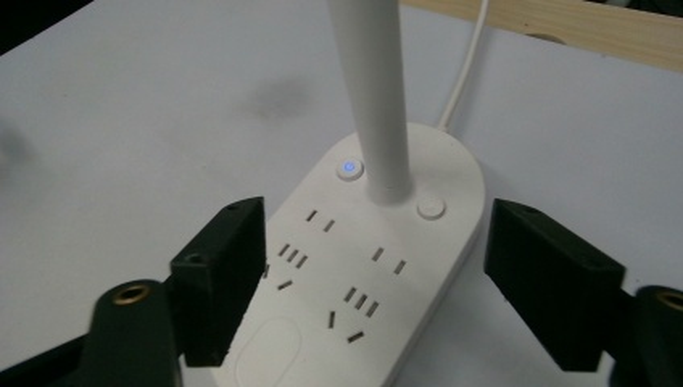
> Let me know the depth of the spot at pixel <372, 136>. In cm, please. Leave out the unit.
14.7
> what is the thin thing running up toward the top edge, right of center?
That's a white cable coming out of the back of the socket base.
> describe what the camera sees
A white base with power sockets, two round buttons and an upright post sits on a pale surface between two black gripper fingers.
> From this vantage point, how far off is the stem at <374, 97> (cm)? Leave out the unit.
12.9
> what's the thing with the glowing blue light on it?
It's a small round button with a blue light in its center.
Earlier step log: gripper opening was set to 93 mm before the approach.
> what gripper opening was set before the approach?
93 mm
